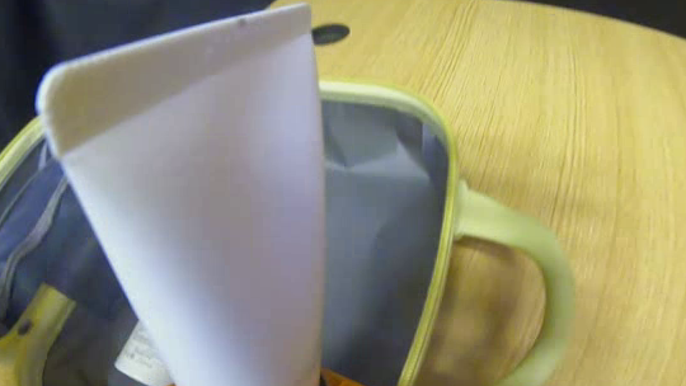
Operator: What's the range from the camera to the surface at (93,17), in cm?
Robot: 55.0 centimetres
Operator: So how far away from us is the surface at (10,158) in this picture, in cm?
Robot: 31.0 centimetres
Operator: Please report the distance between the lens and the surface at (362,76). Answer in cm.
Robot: 40.1 centimetres
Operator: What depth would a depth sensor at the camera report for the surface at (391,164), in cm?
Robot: 29.4 centimetres
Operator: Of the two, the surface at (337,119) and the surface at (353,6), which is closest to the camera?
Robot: the surface at (337,119)
